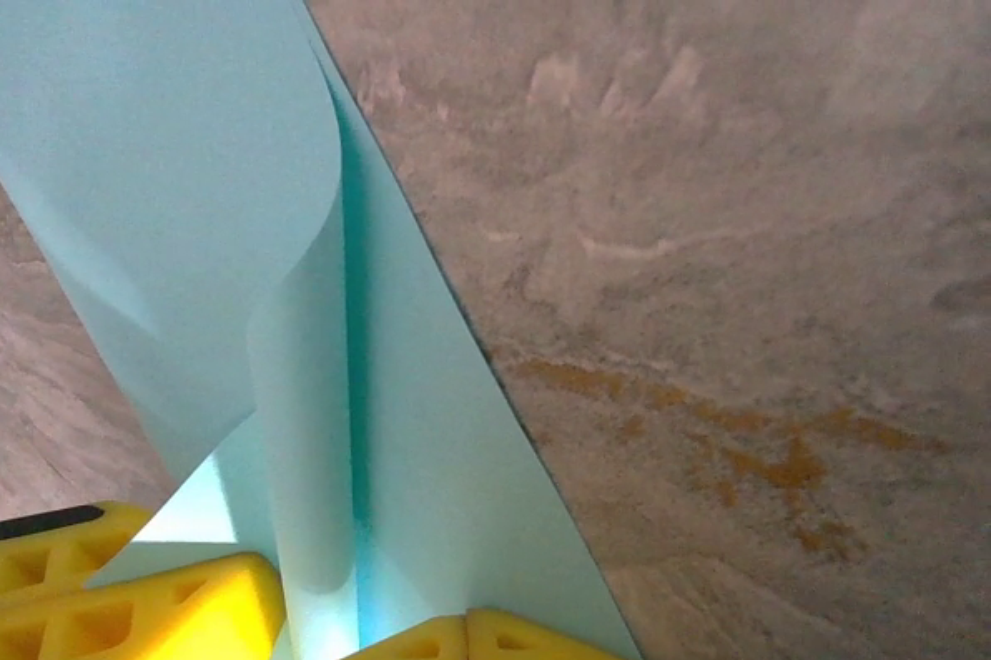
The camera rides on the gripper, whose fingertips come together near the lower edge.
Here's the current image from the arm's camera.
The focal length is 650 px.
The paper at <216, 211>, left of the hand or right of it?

left

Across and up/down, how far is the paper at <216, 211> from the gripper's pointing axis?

left 3.9 cm, up 5.5 cm

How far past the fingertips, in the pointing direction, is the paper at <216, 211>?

3.4 cm

